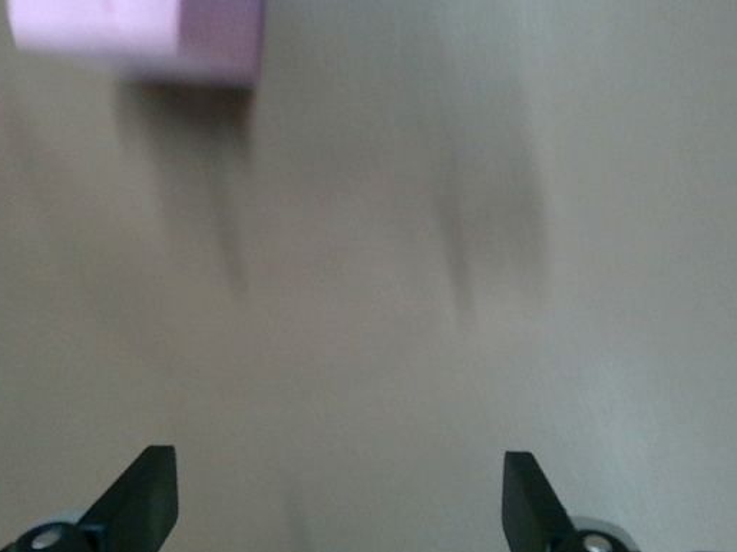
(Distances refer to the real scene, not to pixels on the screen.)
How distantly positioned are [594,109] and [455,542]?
187 mm

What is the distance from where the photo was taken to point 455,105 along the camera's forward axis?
216mm

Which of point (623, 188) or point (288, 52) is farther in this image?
point (288, 52)

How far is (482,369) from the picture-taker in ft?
0.747

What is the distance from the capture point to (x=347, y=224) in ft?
0.759

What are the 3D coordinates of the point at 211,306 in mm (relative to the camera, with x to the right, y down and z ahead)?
(-70, 13, 250)

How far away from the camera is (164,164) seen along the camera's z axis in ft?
0.806

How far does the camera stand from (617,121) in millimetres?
204

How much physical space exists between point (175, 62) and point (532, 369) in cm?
17.6

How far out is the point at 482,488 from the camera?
9.23 inches

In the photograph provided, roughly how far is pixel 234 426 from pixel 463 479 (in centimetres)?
10.5

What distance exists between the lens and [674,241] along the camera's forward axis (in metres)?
0.206

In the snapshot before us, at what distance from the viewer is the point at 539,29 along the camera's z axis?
0.206 meters

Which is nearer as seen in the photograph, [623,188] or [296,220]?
[623,188]

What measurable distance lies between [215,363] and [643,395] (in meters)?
0.181

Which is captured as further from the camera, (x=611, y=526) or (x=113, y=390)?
(x=113, y=390)

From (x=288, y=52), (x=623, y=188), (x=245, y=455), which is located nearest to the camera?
(x=623, y=188)

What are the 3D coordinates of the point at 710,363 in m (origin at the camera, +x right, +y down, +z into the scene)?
(0.130, 0.033, 0.209)

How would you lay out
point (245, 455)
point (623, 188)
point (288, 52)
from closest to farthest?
point (623, 188) < point (288, 52) < point (245, 455)

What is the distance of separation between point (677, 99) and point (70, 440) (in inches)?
12.14

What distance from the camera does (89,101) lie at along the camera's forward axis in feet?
0.818

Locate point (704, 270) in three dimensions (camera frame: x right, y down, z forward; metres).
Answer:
(0.126, -0.002, 0.205)

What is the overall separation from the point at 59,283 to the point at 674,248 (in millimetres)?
269
